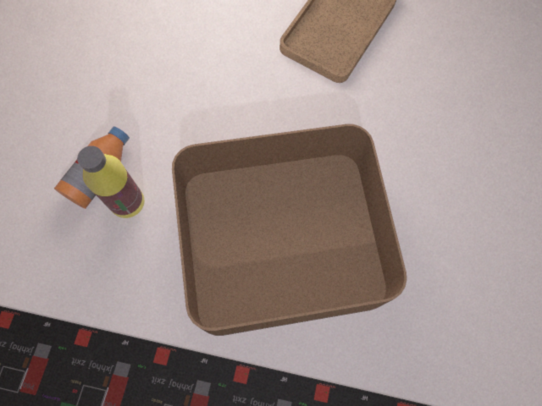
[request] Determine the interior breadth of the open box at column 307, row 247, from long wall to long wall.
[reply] roughly 24 cm
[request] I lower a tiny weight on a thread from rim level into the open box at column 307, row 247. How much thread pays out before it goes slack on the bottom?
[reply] roughly 10 cm
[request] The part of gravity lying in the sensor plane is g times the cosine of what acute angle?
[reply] roughly 71°
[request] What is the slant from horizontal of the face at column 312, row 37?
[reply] roughly 0°
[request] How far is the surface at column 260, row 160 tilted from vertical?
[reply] roughly 0°
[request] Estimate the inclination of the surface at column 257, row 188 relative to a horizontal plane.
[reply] roughly 0°
